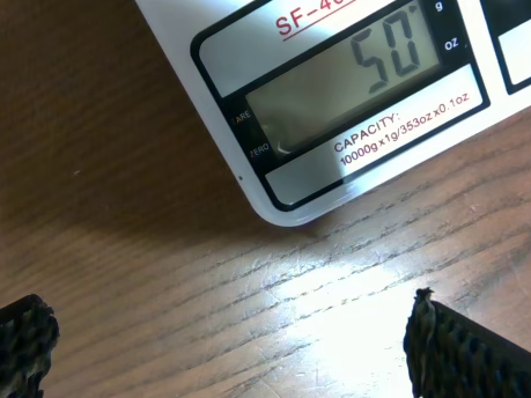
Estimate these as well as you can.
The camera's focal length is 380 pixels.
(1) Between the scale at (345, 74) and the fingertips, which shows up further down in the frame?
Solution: In the frame, the fingertips appear further down.
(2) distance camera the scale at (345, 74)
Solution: Close to 10.2 cm.
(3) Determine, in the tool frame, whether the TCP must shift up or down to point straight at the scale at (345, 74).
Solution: It's up.
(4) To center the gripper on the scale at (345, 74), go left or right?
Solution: Right!
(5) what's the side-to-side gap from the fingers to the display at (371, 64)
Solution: Estimate: 3.9 cm to the right.
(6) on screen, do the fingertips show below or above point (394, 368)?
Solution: The fingertips appear above point (394, 368) in the picture.
